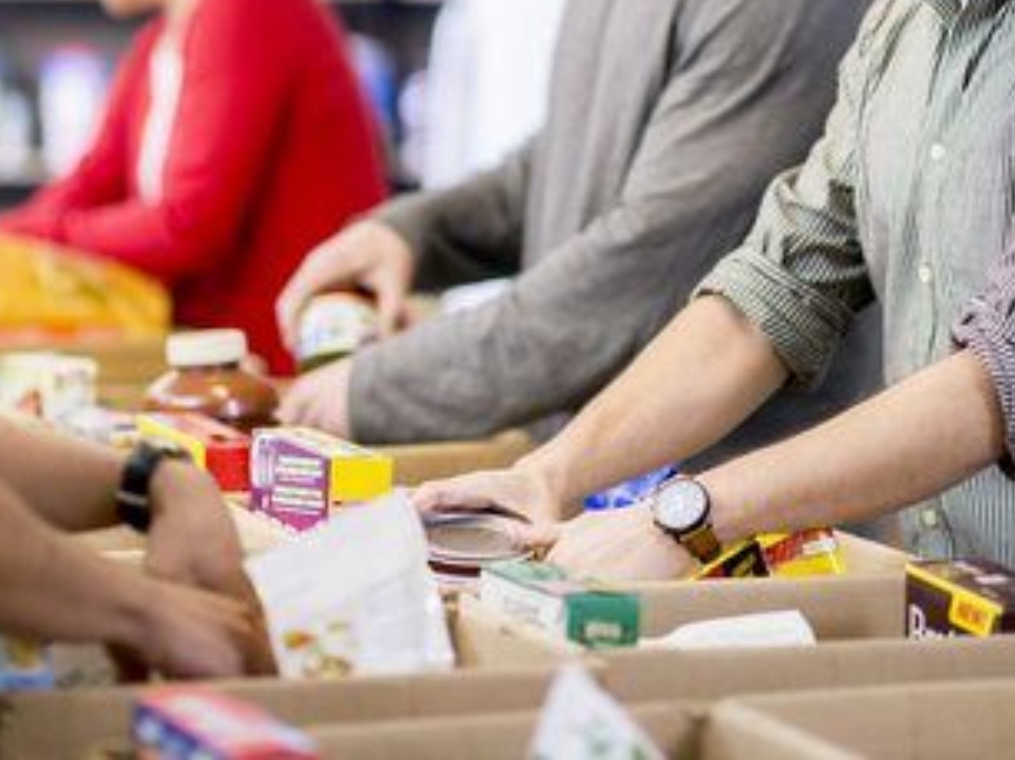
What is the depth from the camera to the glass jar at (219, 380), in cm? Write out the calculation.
Opposite edges: (145, 395), (278, 395)
Physical span across the view ≈ 14.2 cm
Span in the image = 278 - 145 = 133 px
Focal length ≈ 2740 px
Depth = focal length × physical span / span in the image = 2740 × 14.2 / 133 = 292.5 cm
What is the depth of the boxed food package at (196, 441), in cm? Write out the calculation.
Opposite edges: (137, 415), (246, 493)
Physical span across the view ≈ 13.1 cm
Span in the image = √((246 - 137)² + (493 - 415)²) = 134 px
Depth = focal length × physical span / span in the image = 2740 × 13.1 / 134 = 267.9 cm
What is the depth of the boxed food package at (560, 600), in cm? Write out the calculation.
Opposite edges: (479, 579), (641, 630)
Physical span across the view ≈ 12.6 cm
Span in the image = √((641 - 479)² + (630 - 579)²) = 170 px
Depth = focal length × physical span / span in the image = 2740 × 12.6 / 170 = 203.1 cm
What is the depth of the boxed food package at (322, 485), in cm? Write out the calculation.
Opposite edges: (250, 480), (394, 481)
Physical span across the view ≈ 12.9 cm
Span in the image = √((394 - 250)² + (481 - 480)²) = 144 px
Depth = focal length × physical span / span in the image = 2740 × 12.9 / 144 = 245.5 cm
